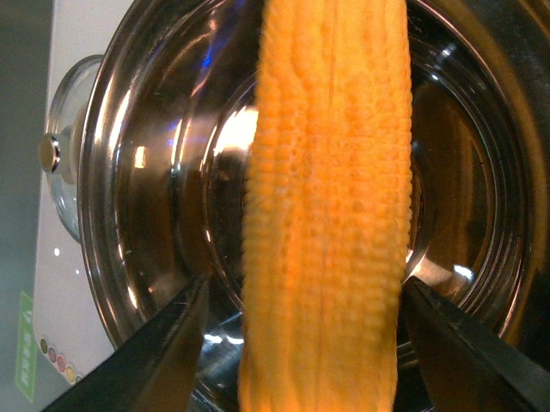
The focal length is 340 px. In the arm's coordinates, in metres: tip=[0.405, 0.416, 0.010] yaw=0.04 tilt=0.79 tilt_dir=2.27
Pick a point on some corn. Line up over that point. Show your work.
Corn: at (326, 215)
Spot straight below the gripper: (302, 286)
Offset right in the image: about 0.013 m
Offset up in the image: about 0.021 m
Image right, in the arm's axes = (cos(yaw), sin(yaw)) = (cos(0.04), sin(0.04)) = (0.999, 0.040)
Image up, in the arm's axes = (-sin(yaw), cos(yaw)) = (-0.040, 0.999)
Move = offset right * image right + offset up * image up = 0.013 * (0.999, 0.040) + 0.021 * (-0.040, 0.999) = (0.012, 0.021) m
Target = tip + move = (0.405, 0.416) + (0.012, 0.021) = (0.417, 0.437) m
Length of the move = sqrt(0.012^2 + 0.021^2) = 0.024 m
Lined up to begin with (within 0.02 m)? 0.024 >= 0.02, so no
